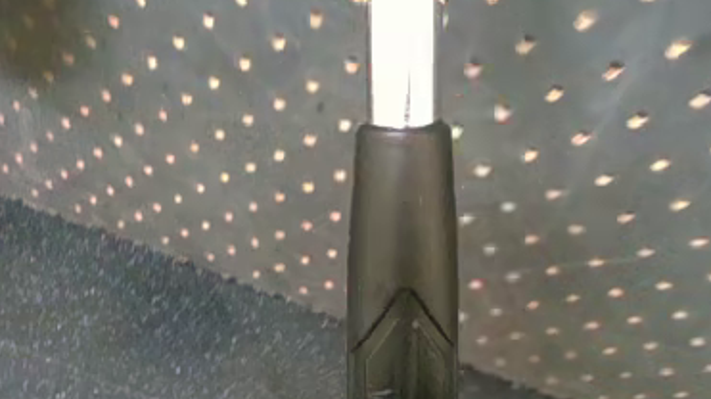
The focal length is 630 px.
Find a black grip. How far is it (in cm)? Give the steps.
Pixel: (405, 233)
Opposite edges: (347, 346), (455, 346)
Size in the image = 455 − 347 = 108 px
Physical size ≈ 1.4 cm
Depth = focal length × physical size / size in the image = 630 × 1.4 / 108 = 8.2 cm
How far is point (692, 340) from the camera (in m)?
0.247
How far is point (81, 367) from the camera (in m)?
0.305
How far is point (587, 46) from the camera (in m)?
0.171
